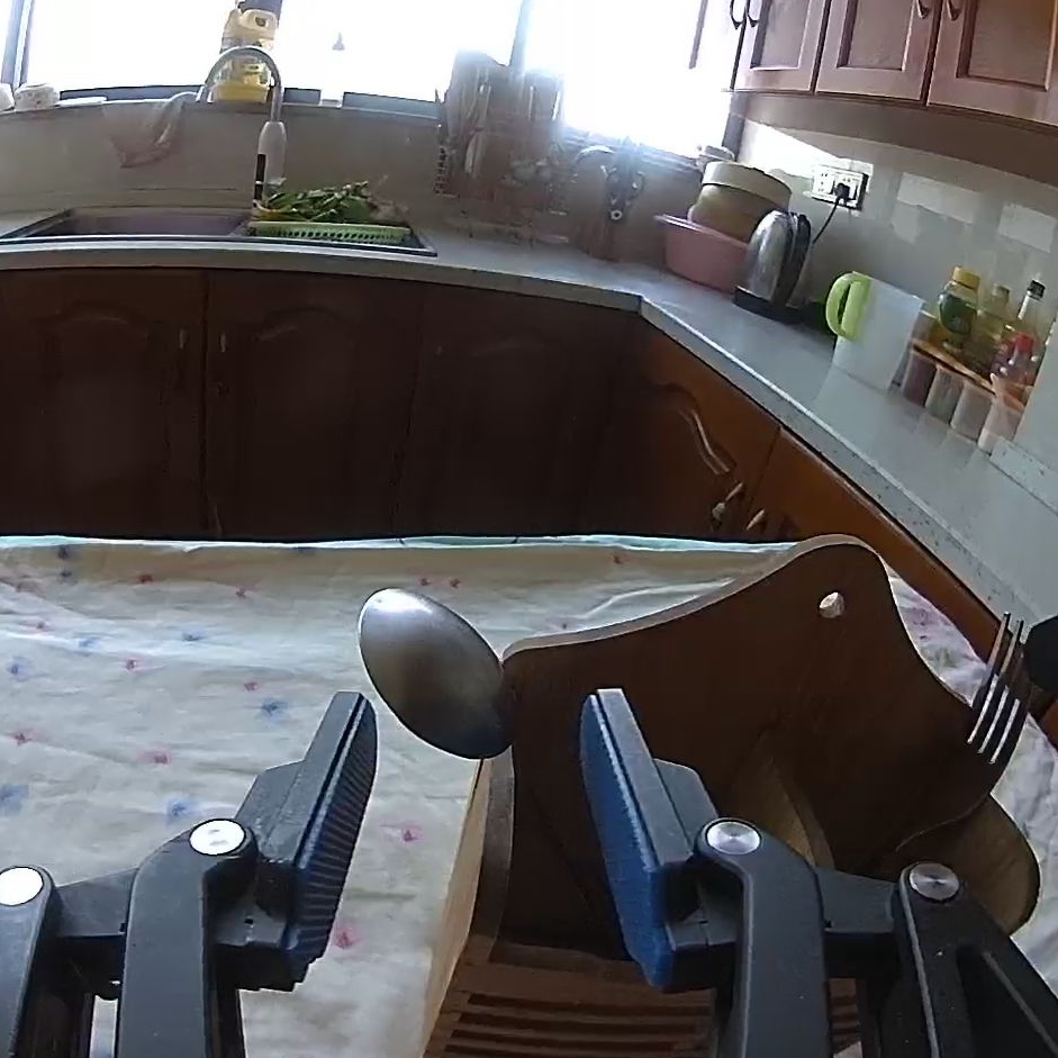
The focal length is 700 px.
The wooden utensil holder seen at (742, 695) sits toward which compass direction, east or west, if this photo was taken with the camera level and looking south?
west

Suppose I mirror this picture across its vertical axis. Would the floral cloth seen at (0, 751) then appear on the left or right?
right

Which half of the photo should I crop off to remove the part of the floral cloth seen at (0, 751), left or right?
left

